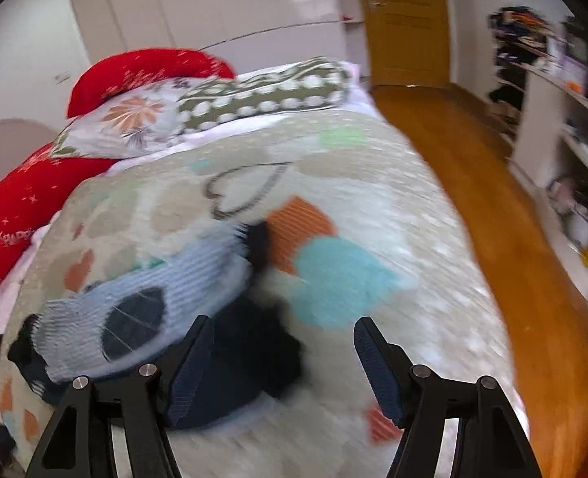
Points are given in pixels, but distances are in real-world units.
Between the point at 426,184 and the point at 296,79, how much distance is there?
35.0 centimetres

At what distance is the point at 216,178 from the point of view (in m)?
0.352

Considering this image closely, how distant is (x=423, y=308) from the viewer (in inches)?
7.08

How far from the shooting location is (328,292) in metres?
0.205

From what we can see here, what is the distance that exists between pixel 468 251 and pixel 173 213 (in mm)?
379

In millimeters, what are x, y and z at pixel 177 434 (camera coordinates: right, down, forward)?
(-91, 155, 139)

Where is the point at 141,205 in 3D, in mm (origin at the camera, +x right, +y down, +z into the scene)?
(-256, -59, 365)

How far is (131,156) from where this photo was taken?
1.743 feet

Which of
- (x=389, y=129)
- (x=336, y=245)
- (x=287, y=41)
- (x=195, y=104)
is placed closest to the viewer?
(x=336, y=245)

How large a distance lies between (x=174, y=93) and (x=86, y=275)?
23.41 inches

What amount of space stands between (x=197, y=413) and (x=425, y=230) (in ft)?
0.860

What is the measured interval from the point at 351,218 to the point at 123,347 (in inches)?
10.23

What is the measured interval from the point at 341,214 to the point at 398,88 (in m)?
2.623

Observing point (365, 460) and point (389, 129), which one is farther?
point (389, 129)

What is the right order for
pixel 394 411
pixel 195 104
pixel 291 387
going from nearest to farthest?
pixel 394 411
pixel 291 387
pixel 195 104

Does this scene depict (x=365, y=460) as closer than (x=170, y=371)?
No

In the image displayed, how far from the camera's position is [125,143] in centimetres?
49.7

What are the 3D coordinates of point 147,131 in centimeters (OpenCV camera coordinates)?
(-36.7, -28.1, 51.7)

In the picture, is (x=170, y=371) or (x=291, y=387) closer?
(x=170, y=371)

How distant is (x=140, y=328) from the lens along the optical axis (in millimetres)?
193

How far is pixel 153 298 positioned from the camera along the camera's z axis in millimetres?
211

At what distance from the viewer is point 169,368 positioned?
6.8 centimetres

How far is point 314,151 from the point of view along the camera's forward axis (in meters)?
0.358
